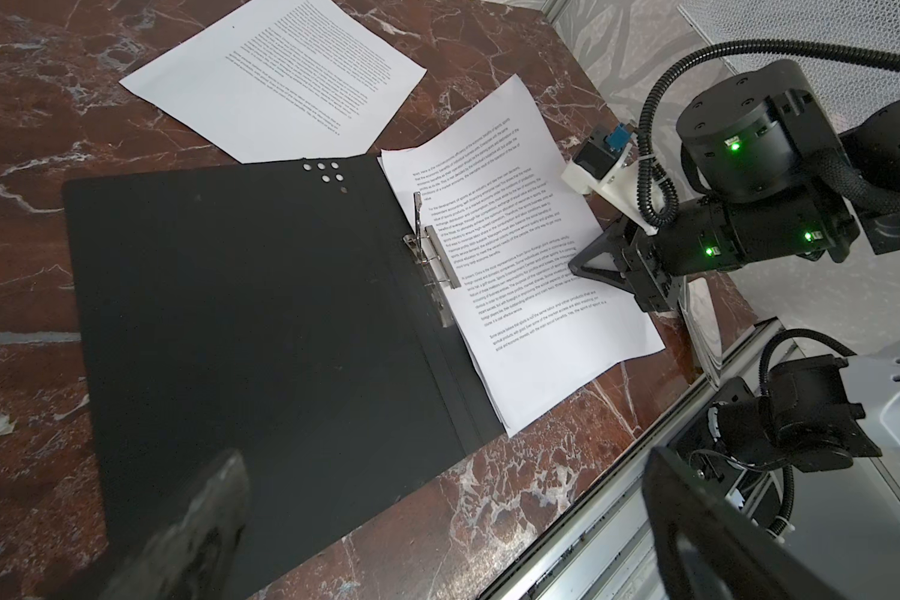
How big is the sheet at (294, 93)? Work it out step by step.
Real size ≈ 21.4 cm
Opposite edges: (210, 26), (365, 151)
Size in pixels = √((365 - 210)² + (151 - 26)²) = 199 px
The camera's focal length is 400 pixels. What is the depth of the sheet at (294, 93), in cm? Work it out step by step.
Depth = focal length × real size / size in pixels = 400 × 21.4 / 199 = 43.0 cm
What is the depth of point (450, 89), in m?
0.60
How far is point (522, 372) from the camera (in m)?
0.41
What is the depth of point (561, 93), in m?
0.74
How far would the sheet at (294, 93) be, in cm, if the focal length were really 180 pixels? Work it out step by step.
Depth = focal length × real size / size in pixels = 180 × 21.4 / 199 = 19.4 cm
